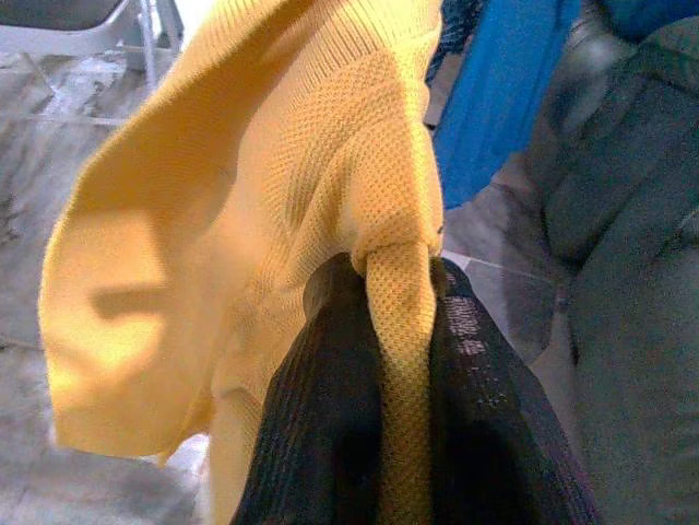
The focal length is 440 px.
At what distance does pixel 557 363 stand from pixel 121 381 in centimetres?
90.6

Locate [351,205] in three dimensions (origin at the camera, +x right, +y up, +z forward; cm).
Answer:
(0.0, 0.9, 8.0)

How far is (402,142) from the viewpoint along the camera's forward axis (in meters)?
0.077

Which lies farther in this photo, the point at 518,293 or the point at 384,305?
the point at 518,293

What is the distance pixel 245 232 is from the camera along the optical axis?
0.129 meters

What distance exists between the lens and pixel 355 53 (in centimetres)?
8.6

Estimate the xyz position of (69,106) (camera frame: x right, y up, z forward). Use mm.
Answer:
(-782, 402, 1206)

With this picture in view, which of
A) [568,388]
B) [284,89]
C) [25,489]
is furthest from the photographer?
[568,388]

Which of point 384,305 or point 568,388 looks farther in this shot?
point 568,388

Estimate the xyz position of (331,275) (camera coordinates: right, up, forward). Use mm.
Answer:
(-4, -4, 78)

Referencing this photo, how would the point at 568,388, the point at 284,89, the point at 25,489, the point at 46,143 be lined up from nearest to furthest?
the point at 284,89 → the point at 25,489 → the point at 568,388 → the point at 46,143

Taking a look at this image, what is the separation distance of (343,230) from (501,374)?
39 mm

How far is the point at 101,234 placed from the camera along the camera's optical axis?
0.138 metres

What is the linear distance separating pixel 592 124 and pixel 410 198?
951mm

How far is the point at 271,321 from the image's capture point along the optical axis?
12.2 centimetres

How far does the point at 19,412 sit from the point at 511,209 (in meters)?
1.129

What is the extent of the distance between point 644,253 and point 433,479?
2.406ft

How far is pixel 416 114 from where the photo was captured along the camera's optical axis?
0.261ft

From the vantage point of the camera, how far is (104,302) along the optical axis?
0.504ft

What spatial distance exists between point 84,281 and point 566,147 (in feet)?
3.239

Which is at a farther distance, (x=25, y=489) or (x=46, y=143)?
(x=46, y=143)

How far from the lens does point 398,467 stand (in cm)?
6.3

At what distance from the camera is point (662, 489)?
525mm
